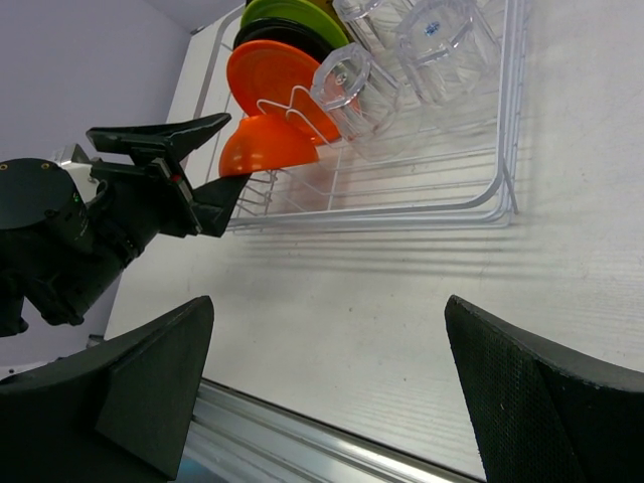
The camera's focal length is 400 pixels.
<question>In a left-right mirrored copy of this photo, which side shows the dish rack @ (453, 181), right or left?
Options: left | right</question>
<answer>left</answer>
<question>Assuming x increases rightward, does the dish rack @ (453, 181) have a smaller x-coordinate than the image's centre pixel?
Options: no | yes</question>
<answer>no</answer>
